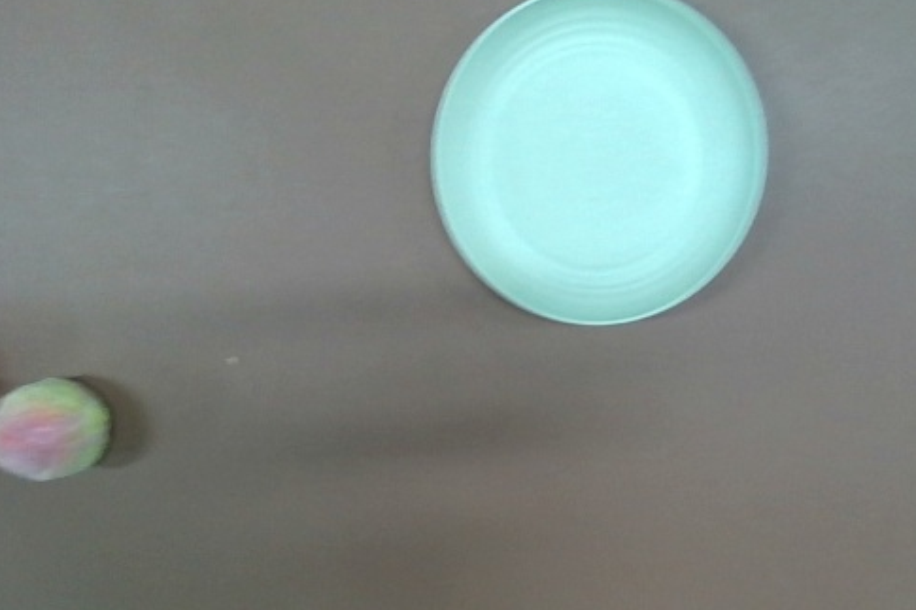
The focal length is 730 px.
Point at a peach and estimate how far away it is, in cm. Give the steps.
Pixel: (48, 429)
Edges: (47, 378), (47, 480)
Apparent size = 480 - 378 = 102 px
Physical size: about 7.8 cm
Depth = focal length * physical size / apparent size = 730 * 7.8 / 102 = 55.8 cm
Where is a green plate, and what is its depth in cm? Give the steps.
Pixel: (601, 152)
Edges: (431, 154), (767, 154)
Apparent size = 767 - 431 = 336 px
Physical size: about 22.6 cm
Depth = focal length * physical size / apparent size = 730 * 22.6 / 336 = 49.1 cm
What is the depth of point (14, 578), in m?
0.639
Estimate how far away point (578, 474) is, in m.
0.574
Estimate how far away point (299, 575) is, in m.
0.615
